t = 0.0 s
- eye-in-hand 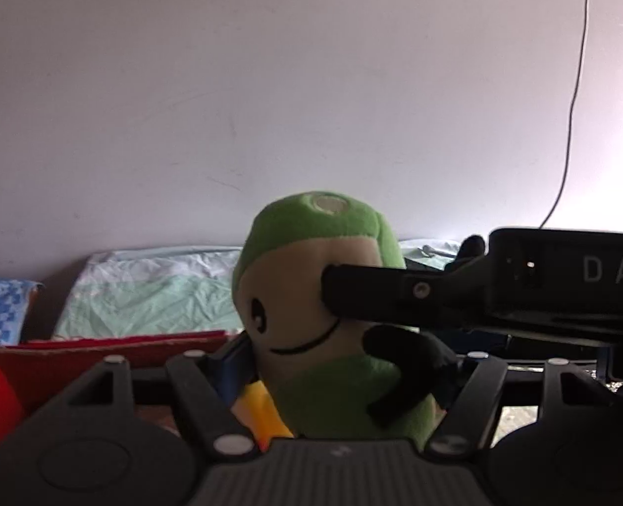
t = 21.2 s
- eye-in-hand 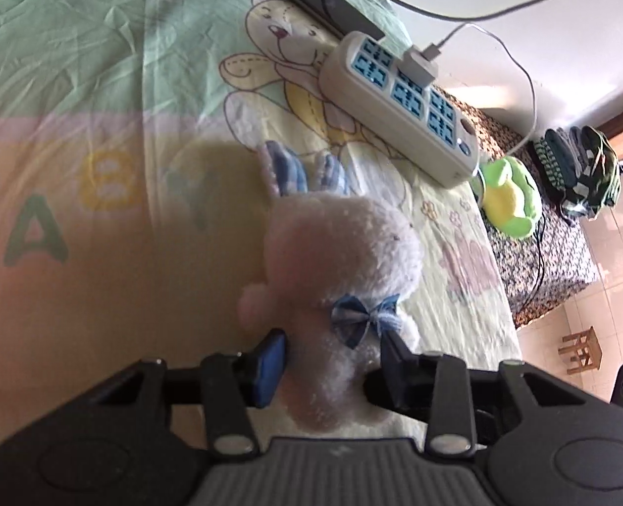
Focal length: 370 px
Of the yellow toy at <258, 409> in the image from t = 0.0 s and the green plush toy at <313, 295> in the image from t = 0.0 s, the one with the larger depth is the yellow toy.
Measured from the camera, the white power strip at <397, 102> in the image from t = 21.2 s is 27.7 centimeters away.
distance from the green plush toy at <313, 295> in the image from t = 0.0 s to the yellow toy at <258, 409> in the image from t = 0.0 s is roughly 13.1 centimeters
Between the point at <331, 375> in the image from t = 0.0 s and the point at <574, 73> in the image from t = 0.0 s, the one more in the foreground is the point at <331, 375> in the image from t = 0.0 s.
